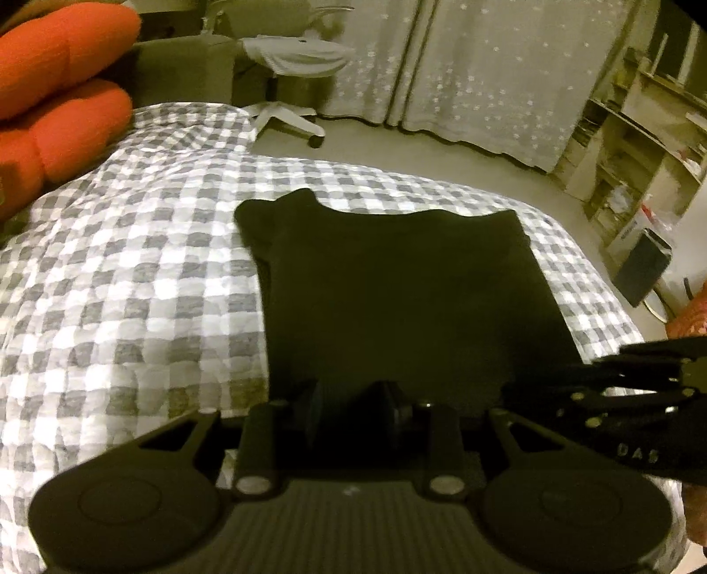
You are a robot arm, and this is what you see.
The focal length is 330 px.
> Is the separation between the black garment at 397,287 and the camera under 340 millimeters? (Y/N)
Y.
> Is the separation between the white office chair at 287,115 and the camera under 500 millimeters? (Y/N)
N.
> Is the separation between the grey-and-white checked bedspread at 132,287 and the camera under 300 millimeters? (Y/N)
Y.
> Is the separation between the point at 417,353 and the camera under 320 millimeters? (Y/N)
Y.
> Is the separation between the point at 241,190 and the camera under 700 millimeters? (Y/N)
Y.
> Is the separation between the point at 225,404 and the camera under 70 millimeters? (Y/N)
N.
